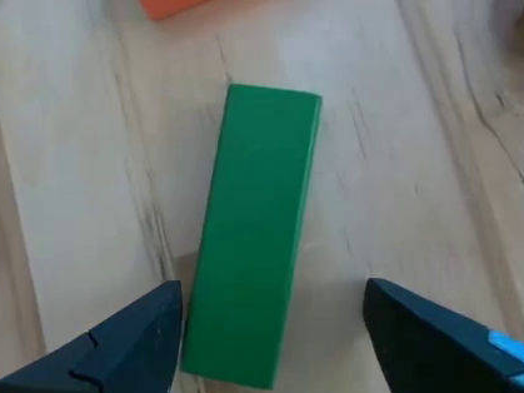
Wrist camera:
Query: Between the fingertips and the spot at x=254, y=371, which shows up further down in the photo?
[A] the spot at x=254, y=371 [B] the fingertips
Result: [A]
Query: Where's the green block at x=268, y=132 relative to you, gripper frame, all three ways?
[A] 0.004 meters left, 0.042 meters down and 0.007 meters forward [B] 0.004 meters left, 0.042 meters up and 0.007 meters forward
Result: [B]
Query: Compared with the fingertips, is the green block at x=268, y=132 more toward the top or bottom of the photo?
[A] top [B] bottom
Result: [A]
